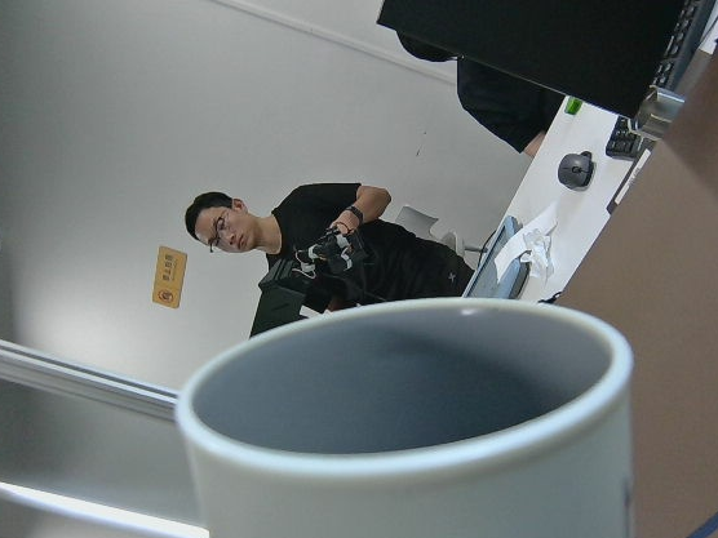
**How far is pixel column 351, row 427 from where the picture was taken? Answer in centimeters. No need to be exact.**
The camera is 15 cm from pixel column 351, row 427.

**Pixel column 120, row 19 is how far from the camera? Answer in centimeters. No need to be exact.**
257 cm.

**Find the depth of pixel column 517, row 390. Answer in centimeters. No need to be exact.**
Pixel column 517, row 390 sits about 14 cm away.

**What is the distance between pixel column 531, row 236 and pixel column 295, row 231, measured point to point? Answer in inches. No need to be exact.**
Roughly 39 in in a straight line.

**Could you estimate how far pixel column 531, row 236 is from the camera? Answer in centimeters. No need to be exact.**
Depth: 120 cm.

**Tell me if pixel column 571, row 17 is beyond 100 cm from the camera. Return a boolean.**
False

